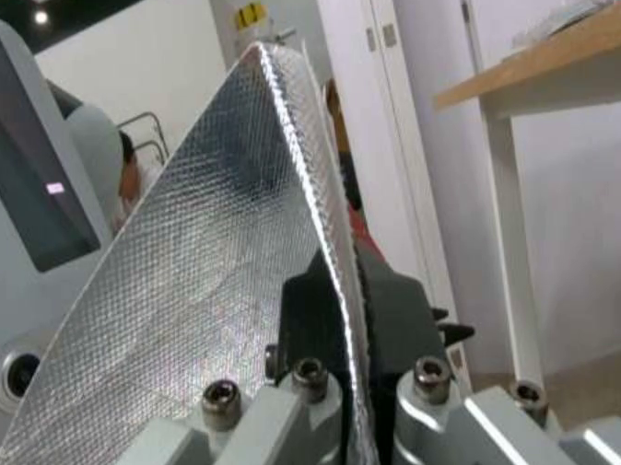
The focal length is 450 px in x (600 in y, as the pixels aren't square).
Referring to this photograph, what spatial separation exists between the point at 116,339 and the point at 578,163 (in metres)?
1.442

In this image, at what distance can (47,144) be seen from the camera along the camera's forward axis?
32.1 centimetres

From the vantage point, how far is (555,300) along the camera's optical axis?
1.353m

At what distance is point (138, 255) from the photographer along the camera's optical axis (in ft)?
0.513

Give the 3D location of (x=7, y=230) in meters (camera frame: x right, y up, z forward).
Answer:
(-0.186, 0.001, 0.271)

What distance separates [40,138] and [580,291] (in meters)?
1.455

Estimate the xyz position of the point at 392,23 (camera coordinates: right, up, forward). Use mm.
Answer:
(209, 396, 1143)

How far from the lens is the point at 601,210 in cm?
131.8

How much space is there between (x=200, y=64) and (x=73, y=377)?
10.056ft

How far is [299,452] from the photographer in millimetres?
83

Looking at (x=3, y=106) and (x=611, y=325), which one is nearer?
(x=3, y=106)

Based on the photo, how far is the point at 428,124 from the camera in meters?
1.301

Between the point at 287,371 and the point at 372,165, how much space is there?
3.932 ft

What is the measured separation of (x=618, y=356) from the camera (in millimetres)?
1328

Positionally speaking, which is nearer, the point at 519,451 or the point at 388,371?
the point at 519,451

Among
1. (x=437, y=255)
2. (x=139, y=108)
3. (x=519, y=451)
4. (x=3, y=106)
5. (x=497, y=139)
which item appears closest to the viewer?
(x=519, y=451)

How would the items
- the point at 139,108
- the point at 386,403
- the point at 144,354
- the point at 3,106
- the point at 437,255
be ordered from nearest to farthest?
the point at 386,403 < the point at 144,354 < the point at 3,106 < the point at 437,255 < the point at 139,108

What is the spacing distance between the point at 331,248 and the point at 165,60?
3.205 meters

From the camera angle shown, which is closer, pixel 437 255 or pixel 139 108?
pixel 437 255

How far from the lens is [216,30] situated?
3.044 m

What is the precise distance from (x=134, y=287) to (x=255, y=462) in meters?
0.103

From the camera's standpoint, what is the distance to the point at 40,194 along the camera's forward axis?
29.9 cm

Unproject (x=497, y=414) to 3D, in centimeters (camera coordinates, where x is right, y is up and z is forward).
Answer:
(3.3, -2.4, 7.8)
